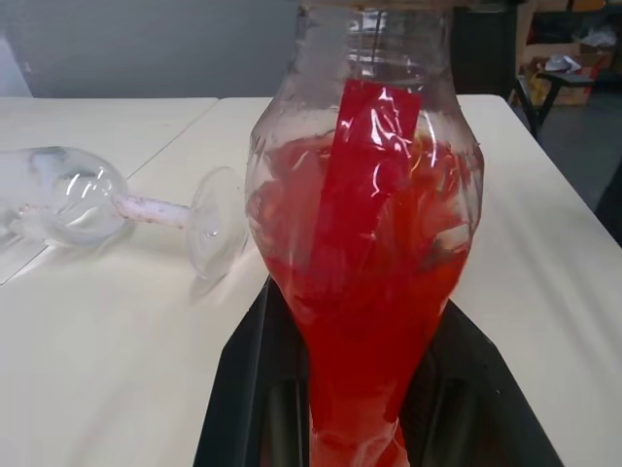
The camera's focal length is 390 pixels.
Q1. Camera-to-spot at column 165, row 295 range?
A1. Around 23.6 cm

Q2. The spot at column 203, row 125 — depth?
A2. Around 49.2 cm

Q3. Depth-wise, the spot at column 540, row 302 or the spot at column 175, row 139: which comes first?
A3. The spot at column 540, row 302

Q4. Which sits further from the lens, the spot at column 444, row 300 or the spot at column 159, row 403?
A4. The spot at column 159, row 403

